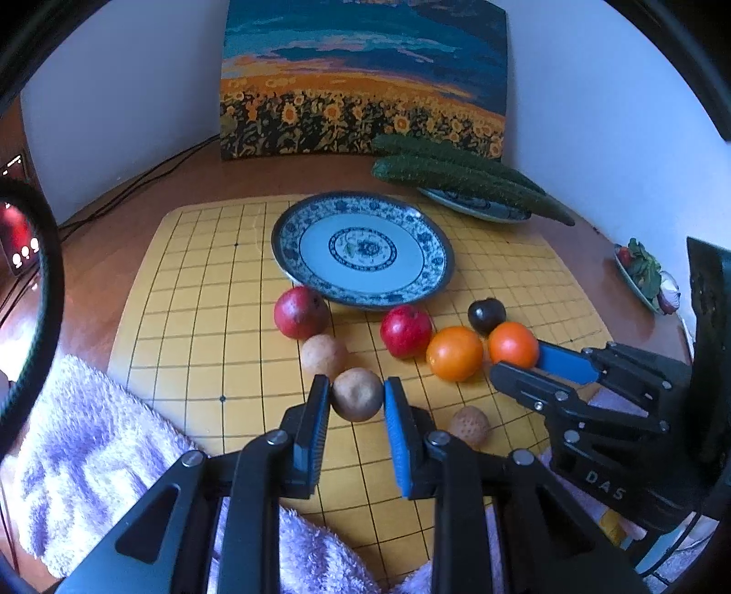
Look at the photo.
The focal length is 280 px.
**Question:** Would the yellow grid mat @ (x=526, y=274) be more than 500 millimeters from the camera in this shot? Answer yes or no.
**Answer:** No

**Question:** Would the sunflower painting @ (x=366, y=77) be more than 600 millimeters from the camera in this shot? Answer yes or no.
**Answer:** No

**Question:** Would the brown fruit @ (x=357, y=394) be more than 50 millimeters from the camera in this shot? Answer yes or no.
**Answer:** Yes

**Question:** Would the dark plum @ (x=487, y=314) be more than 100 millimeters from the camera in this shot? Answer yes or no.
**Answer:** Yes

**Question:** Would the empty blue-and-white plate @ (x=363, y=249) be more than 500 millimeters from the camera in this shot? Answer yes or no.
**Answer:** No

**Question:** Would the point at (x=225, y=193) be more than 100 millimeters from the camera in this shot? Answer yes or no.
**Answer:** Yes

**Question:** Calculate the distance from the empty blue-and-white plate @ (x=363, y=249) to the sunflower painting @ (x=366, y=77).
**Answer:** About 306 millimeters

